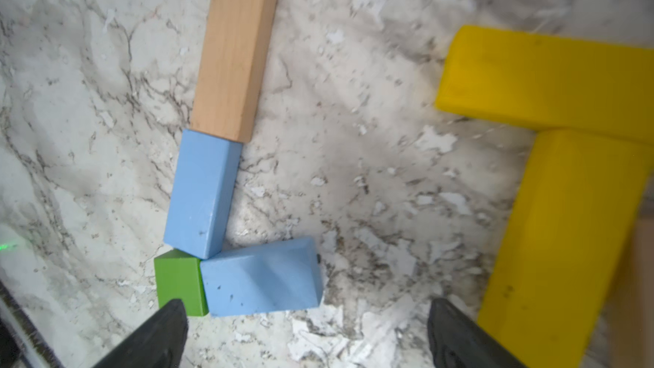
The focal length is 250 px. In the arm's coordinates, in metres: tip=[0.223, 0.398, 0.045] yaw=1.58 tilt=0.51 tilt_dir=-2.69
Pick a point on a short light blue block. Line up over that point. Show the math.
Short light blue block: pixel (203, 193)
Going straight down, the gripper lands at: (313, 288)
Offset right in the image ≈ -0.059 m
Offset up in the image ≈ 0.040 m
Image right, in the arm's axes = (cos(yaw), sin(yaw)) = (cos(1.58), sin(1.58)) = (-0.009, 1.000)
Image up, in the arm's axes = (-sin(yaw), cos(yaw)) = (-1.000, -0.009)
Move = offset right * image right + offset up * image up = -0.059 * (-0.009, 1.000) + 0.040 * (-1.000, -0.009) = (-0.039, -0.059) m
New position = tip + move = (0.223, 0.398) + (-0.039, -0.059) = (0.184, 0.339) m
Distance to move = sqrt((-0.039)^2 + (-0.059)^2) = 0.071 m
Already lined up (within 0.02 m)? 0.071 >= 0.02, so no
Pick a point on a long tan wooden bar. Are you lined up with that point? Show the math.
Long tan wooden bar: pixel (237, 45)
Going straight down, the gripper lands at: (313, 288)
Offset right in the image ≈ -0.037 m
Offset up in the image ≈ 0.108 m
Image right, in the arm's axes = (cos(yaw), sin(yaw)) = (cos(1.58), sin(1.58)) = (-0.009, 1.000)
Image up, in the arm's axes = (-sin(yaw), cos(yaw)) = (-1.000, -0.009)
Move = offset right * image right + offset up * image up = -0.037 * (-0.009, 1.000) + 0.108 * (-1.000, -0.009) = (-0.108, -0.038) m
New position = tip + move = (0.223, 0.398) + (-0.108, -0.038) = (0.115, 0.360) m
Distance to move = sqrt((-0.108)^2 + (-0.038)^2) = 0.114 m
Lined up (within 0.02 m)? 0.114 >= 0.02, so no
